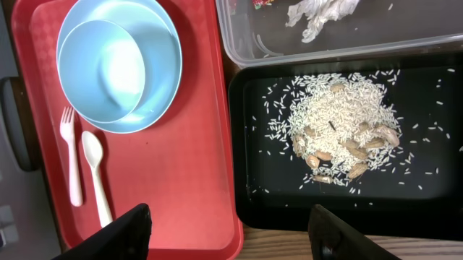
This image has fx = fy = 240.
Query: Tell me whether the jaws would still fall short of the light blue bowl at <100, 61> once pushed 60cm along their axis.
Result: No.
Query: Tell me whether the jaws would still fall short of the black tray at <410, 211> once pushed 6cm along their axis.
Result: Yes.
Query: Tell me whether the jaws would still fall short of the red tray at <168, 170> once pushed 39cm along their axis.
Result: No.
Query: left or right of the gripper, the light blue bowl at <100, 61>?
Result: Left.
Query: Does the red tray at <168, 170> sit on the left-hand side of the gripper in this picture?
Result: Yes.
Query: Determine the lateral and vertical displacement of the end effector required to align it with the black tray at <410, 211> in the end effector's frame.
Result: Right: 21.1cm, down: 12.9cm.
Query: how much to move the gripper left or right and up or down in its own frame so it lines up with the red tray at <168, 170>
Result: Left: 8.7cm, down: 11.9cm.
